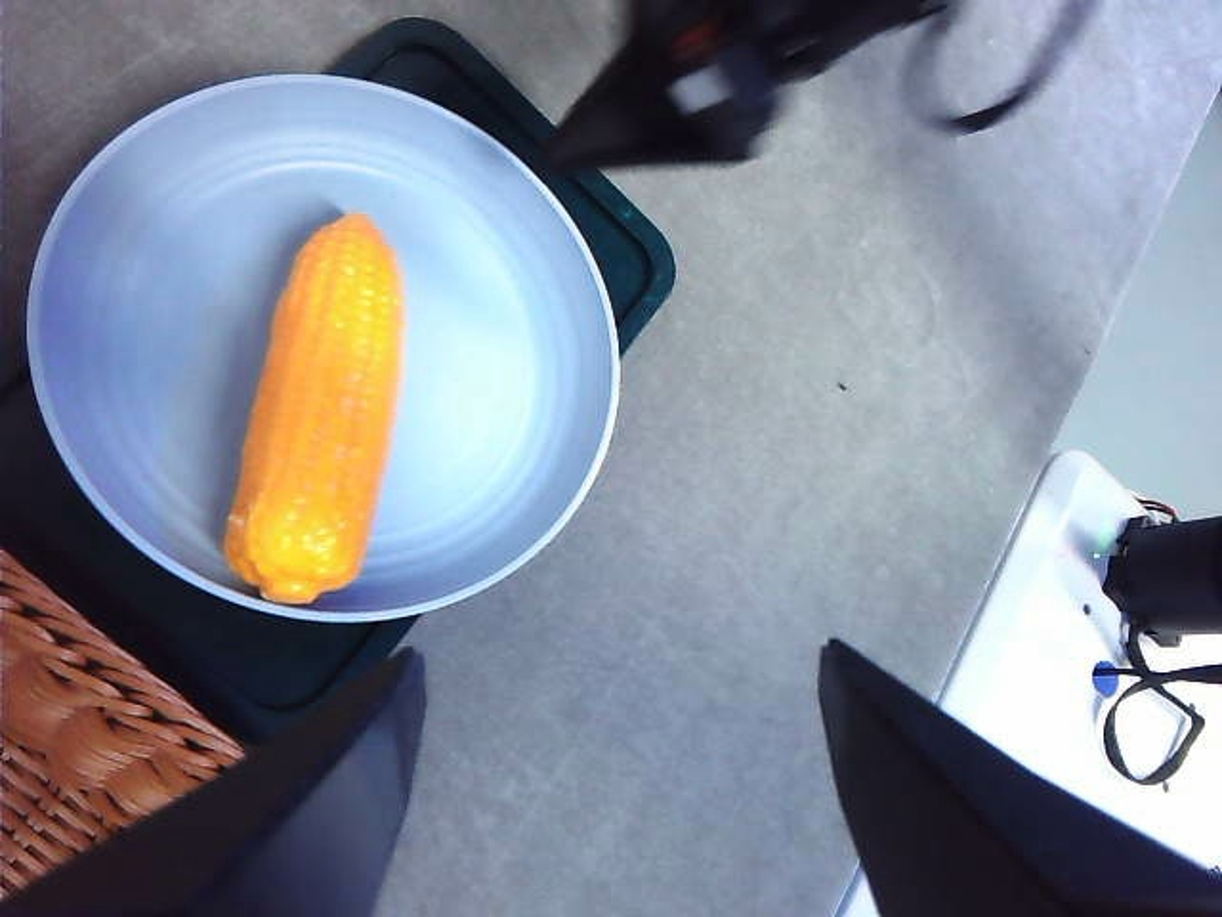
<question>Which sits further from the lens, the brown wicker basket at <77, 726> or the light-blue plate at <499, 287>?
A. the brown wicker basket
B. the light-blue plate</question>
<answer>B</answer>
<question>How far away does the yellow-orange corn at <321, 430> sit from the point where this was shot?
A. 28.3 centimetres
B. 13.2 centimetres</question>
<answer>A</answer>
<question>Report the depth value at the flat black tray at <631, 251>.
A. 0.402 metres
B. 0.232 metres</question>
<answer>A</answer>
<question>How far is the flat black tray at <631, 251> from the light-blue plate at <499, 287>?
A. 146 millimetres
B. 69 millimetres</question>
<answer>B</answer>
